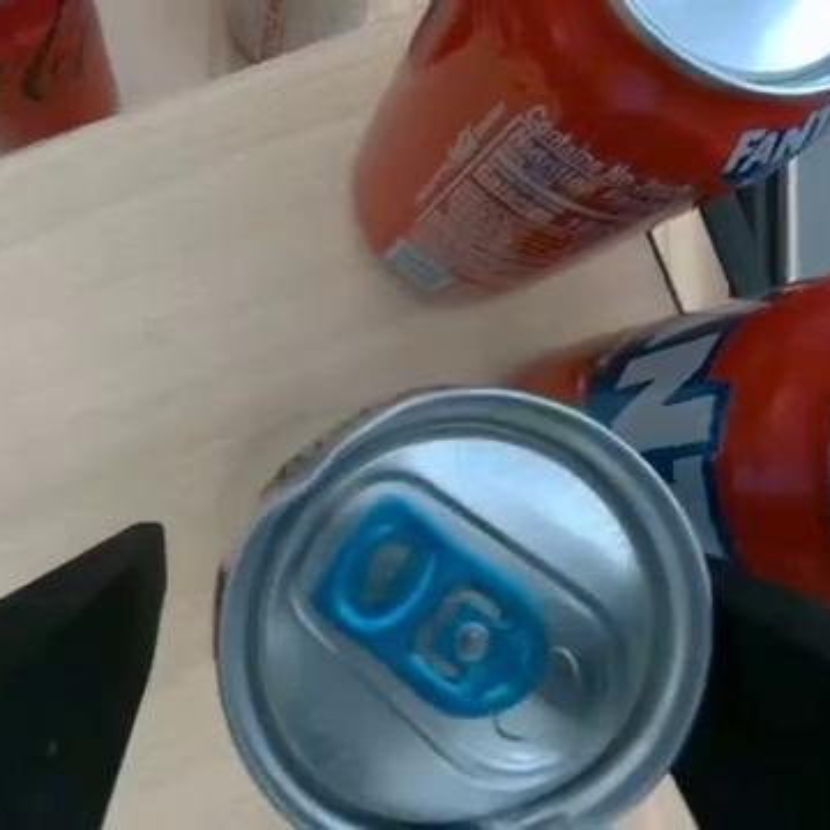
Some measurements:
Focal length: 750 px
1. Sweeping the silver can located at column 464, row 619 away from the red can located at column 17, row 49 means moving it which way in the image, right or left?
right
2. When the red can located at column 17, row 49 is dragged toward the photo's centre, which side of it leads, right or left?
right
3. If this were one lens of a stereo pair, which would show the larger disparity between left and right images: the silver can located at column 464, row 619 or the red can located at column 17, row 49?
the silver can
